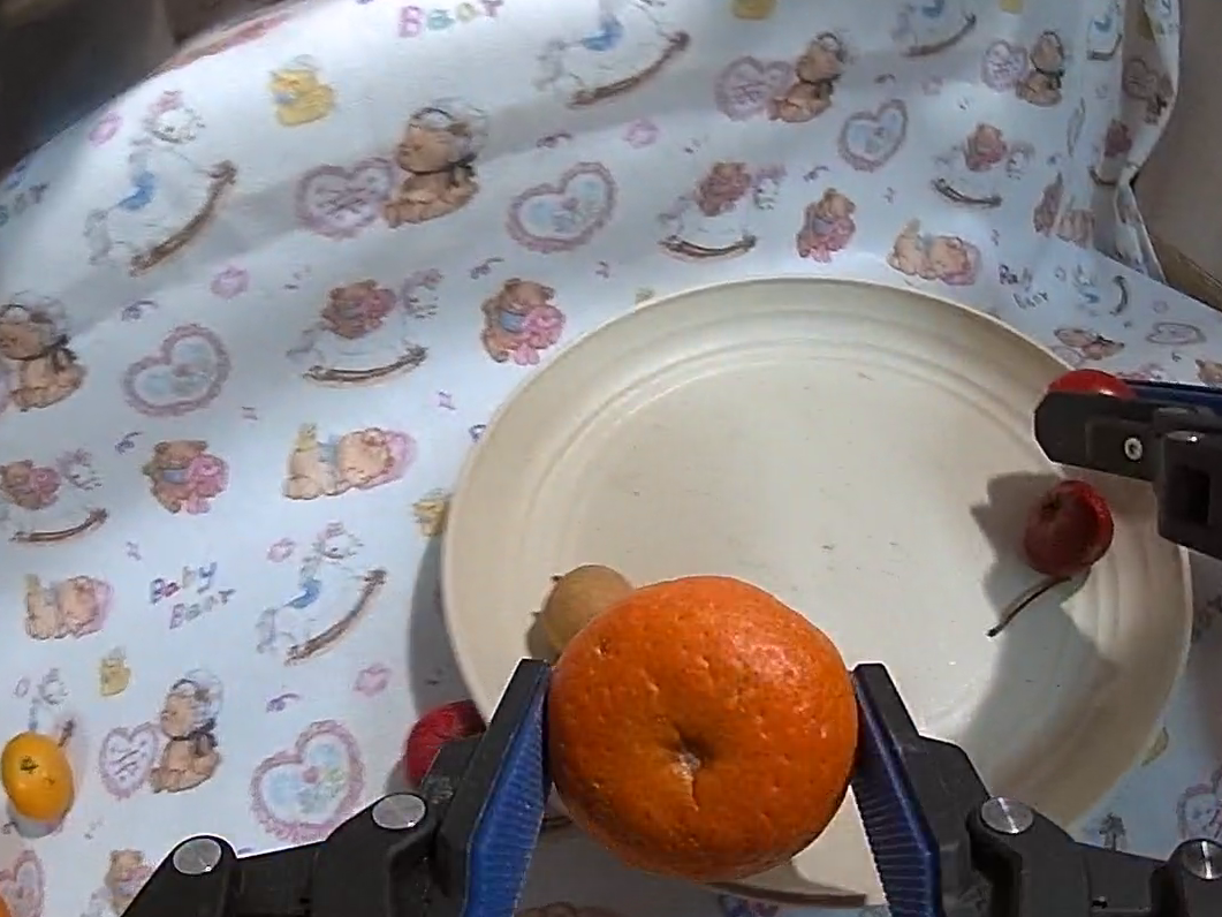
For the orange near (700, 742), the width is 2 in.
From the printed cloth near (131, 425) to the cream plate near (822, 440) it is 9 in.
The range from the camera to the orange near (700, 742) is 4 in.
